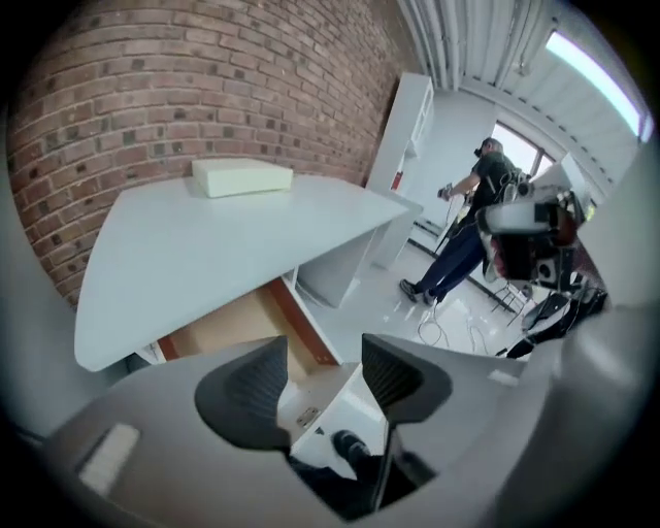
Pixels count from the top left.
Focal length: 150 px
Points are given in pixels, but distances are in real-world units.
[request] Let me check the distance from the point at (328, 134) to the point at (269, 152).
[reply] 0.446 m.
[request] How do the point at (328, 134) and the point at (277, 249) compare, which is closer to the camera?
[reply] The point at (277, 249).
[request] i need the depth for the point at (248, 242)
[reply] 0.205 m.
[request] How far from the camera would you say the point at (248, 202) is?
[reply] 0.316 m.
